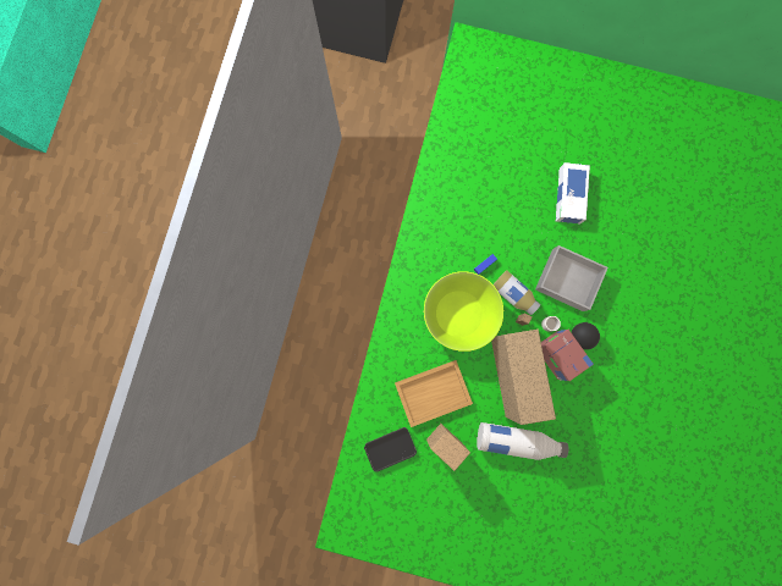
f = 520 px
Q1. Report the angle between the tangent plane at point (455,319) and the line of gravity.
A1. 90°

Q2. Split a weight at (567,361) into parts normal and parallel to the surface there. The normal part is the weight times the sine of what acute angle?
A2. 89°

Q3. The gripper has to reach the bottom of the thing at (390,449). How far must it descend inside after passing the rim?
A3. 0.010 metres

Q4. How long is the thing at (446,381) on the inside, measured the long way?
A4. 0.120 metres

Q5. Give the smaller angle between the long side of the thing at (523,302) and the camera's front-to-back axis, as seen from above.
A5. 49°

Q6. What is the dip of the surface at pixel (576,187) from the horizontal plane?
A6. 0°

